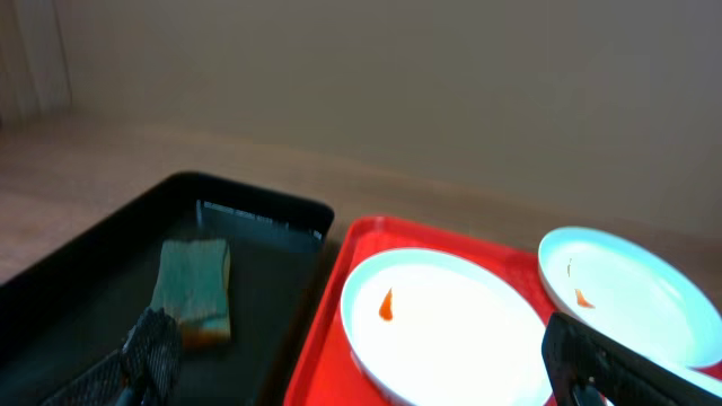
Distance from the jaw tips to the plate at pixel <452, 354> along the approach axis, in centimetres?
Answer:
14.8 centimetres
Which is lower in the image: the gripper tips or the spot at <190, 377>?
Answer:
the spot at <190, 377>
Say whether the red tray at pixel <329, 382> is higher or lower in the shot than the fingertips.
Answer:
lower
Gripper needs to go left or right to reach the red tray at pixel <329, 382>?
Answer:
left
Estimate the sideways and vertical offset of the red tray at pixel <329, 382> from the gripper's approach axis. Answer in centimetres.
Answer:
2.3 centimetres to the left; 15.9 centimetres down
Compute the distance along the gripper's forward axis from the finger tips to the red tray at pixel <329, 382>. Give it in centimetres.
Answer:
10.8 centimetres
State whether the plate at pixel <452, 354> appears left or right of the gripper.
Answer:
right
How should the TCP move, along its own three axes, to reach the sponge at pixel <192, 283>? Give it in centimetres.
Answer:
13.2 centimetres to the left; 10.8 centimetres down; 15.5 centimetres forward
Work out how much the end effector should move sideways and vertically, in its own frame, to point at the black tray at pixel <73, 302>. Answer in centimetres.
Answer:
22.1 centimetres to the left; 11.8 centimetres down
